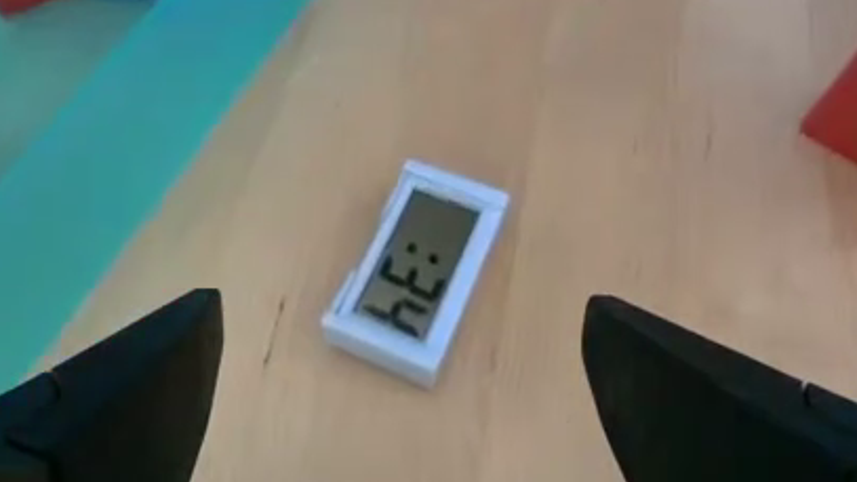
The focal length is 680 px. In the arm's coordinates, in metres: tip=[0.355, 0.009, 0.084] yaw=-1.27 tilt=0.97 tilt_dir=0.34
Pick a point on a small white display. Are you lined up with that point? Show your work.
Small white display: at (415, 274)
Spot straight below the gripper: (392, 470)
Gap right in the image ~ 0.009 m
Gap up in the image ~ 0.053 m
Image right, in the arm's axes = (cos(yaw), sin(yaw)) = (cos(-1.27), sin(-1.27)) = (0.296, -0.955)
Image up, in the arm's axes = (-sin(yaw), cos(yaw)) = (0.955, 0.296)
Move = gap right * image right + gap up * image up = 0.009 * (0.296, -0.955) + 0.053 * (0.955, 0.296) = (0.053, 0.007) m
Goal = tip + move = (0.355, 0.009) + (0.053, 0.007) = (0.408, 0.016) m
Length of the move = sqrt(0.053**2 + 0.007**2) = 0.053 m
Lined up (within 0.02 m)? 0.053 >= 0.02, so no
